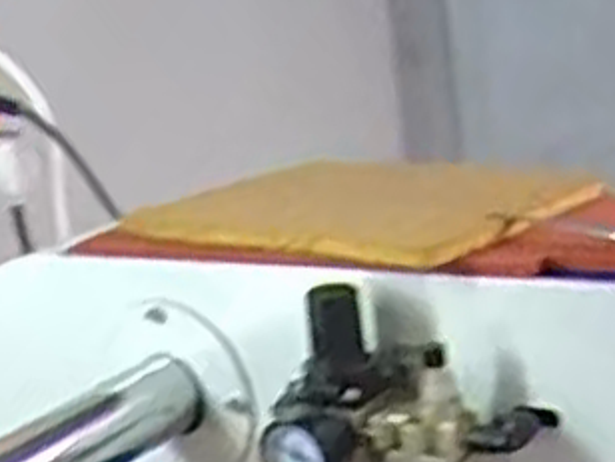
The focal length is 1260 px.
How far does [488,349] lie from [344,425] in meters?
0.086

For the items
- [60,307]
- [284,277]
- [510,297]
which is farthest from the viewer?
[60,307]

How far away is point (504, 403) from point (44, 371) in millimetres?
339

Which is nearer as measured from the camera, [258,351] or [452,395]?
[452,395]

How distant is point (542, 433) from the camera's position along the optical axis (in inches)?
26.07

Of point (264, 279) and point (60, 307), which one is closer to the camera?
point (264, 279)

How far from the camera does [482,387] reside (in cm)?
67.6

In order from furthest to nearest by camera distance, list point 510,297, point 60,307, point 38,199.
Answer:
point 38,199
point 60,307
point 510,297

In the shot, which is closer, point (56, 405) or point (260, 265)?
point (260, 265)

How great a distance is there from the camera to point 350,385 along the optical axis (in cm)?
66.0

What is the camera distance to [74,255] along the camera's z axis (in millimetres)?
836

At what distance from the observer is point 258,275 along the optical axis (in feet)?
2.394

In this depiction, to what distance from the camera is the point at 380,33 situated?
1.739 m

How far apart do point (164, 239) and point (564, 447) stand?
288mm

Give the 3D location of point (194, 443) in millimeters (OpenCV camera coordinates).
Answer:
(-71, 134, 794)

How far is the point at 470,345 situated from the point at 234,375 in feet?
0.543

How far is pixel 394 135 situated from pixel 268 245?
113.2 cm

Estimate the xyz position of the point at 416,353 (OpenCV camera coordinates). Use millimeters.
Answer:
(60, 67, 689)

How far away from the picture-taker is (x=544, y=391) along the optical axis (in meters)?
0.654

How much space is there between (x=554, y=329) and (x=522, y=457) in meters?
0.080

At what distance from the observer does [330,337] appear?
2.225 ft

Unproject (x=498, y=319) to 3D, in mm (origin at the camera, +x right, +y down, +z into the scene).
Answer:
(99, 46, 649)

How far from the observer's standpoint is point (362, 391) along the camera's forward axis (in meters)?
0.664
